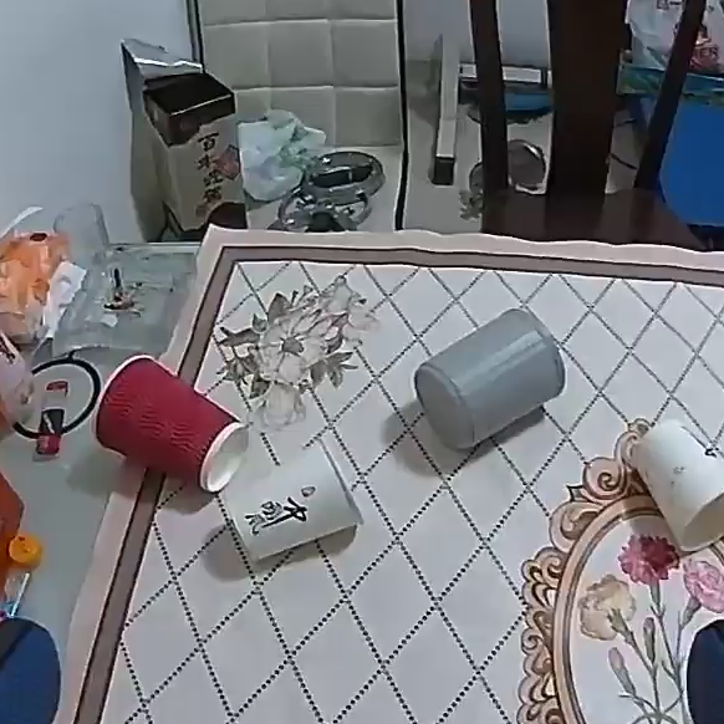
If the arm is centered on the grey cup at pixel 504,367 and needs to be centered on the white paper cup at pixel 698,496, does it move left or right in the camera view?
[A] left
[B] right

[B]

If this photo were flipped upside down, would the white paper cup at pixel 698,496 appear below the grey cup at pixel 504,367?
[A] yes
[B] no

[B]

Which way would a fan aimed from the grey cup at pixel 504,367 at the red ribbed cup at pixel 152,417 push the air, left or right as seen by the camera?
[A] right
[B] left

[B]

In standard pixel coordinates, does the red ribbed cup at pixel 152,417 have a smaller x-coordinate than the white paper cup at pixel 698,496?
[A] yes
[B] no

[A]

